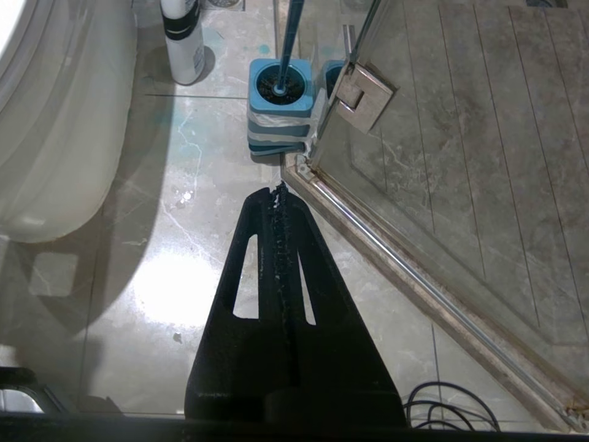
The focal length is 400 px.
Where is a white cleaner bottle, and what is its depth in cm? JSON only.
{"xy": [183, 37], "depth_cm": 69.6}
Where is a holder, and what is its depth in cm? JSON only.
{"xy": [281, 92], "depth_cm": 62.8}
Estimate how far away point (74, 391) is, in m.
0.61
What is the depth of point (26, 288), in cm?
66.9
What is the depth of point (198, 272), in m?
0.68
